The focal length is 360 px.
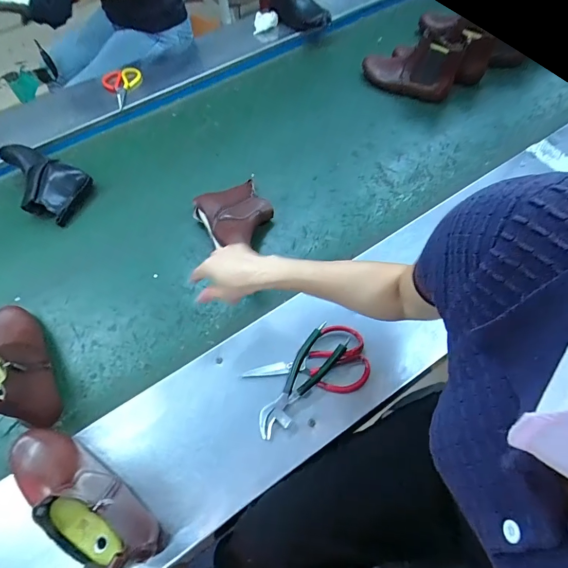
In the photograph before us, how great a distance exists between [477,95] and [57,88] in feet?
4.569

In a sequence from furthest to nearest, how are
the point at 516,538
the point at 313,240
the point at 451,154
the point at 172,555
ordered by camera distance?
the point at 451,154, the point at 313,240, the point at 172,555, the point at 516,538

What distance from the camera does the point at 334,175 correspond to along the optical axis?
33.27 inches

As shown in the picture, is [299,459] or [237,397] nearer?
[299,459]

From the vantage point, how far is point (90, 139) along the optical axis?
0.999 m

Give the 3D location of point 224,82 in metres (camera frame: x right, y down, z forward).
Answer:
(-0.177, -0.597, 1.077)

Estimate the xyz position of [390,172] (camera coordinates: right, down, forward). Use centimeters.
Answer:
(24.3, -25.4, 82.8)

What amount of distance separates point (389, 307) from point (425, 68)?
75.3 cm

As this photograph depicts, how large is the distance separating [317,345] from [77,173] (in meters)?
0.692

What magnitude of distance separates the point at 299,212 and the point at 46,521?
64.2 centimetres

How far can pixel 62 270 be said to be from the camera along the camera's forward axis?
0.771 m

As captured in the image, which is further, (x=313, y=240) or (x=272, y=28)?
(x=272, y=28)

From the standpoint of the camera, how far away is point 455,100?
91.1cm

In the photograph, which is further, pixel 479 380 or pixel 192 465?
pixel 192 465

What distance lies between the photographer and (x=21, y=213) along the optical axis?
2.715 feet

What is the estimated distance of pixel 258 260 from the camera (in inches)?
19.68

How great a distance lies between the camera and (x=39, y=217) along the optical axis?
821 millimetres

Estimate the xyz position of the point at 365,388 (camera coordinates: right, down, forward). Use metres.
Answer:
(0.127, 0.164, 0.573)

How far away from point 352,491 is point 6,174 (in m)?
1.016

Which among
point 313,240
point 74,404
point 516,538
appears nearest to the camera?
point 516,538

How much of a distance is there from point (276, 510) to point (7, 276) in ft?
2.321

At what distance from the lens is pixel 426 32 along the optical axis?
87.7cm

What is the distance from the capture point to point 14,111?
123.6 cm
